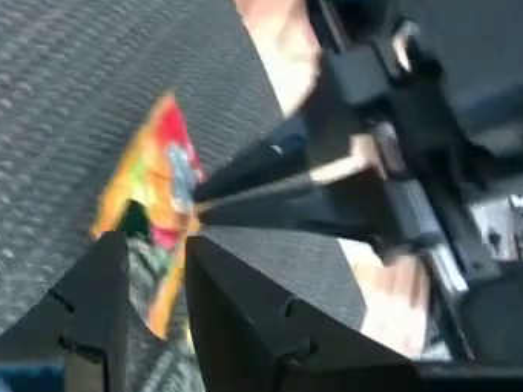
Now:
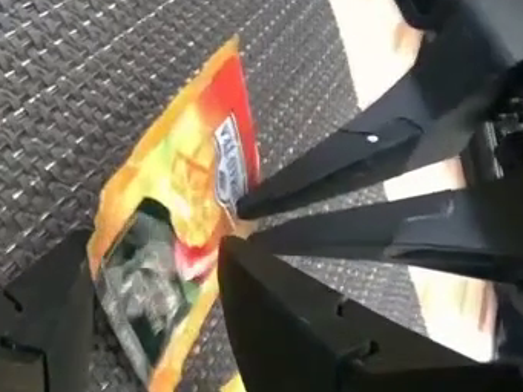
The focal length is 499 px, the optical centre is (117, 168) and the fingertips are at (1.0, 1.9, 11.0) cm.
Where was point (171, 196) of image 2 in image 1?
[145, 197]
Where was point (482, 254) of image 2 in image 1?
[337, 224]
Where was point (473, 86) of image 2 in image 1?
[337, 114]
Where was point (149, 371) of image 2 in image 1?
[147, 312]
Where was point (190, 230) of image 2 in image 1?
[161, 218]
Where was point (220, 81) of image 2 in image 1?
[166, 121]
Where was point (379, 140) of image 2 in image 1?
[280, 149]
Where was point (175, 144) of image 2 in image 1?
[144, 164]
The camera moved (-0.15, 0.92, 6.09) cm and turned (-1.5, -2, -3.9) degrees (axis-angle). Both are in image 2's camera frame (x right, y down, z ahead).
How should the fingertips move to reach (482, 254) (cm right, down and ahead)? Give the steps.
Match in image 1: (337, 224)
Lens distortion: small
Corrected for the turn = (337, 224) rotated by (1.5, 2, 3.9) degrees = (353, 227)
Shift in x = 353 − 482 = -129 px
Pixels from centre = 353 − 117 = 236 px
Depth = (focal length × move right − pixels from centre × move ahead) ÷ shift = (499 × (-0.15) − 236 × 6.09) ÷ (-129) = (-74.85 − 1437.24) ÷ (-129) = -1512.09 ÷ (-129) = 11.7 cm
Right of the camera ≈ 8.7 cm
Down from the camera ≈ 2.1 cm
Offset = (right, down, depth) − fingertips = (8.7, 2.1, 11.7) − (1.0, 1.9, 11.0) = (7.7, 0.2, 0.7) cm
Would the fingertips close on that exact spot? no
